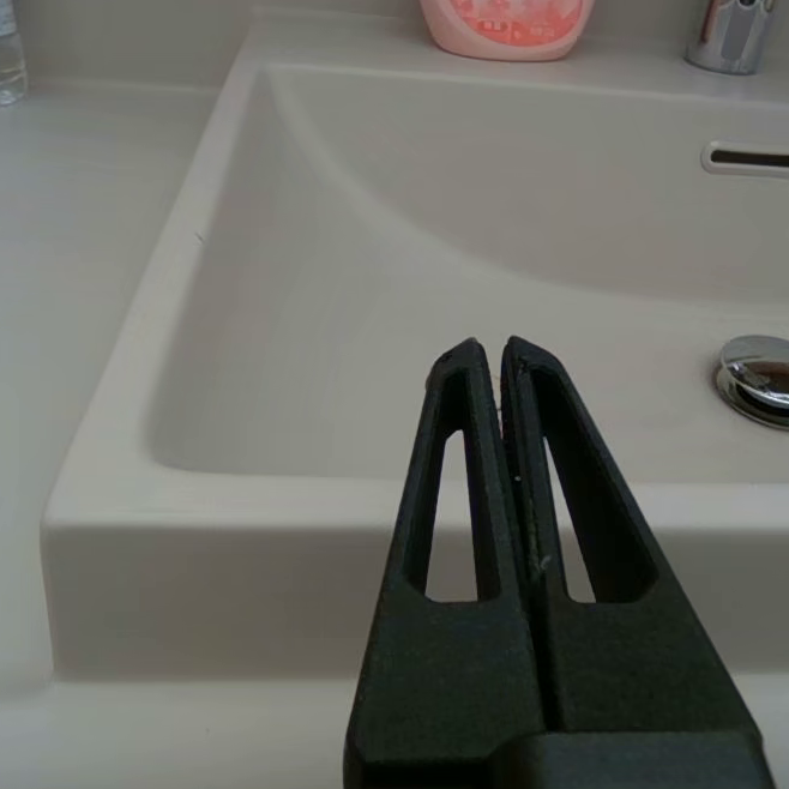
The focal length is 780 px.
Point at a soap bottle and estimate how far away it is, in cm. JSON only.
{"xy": [505, 8], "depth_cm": 45.8}
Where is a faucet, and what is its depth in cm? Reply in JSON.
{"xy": [724, 50], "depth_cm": 50.2}
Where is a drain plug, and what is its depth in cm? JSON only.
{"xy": [777, 380], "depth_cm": 43.0}
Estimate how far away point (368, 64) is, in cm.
44.3
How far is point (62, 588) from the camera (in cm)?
17.0
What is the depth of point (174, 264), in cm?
22.8
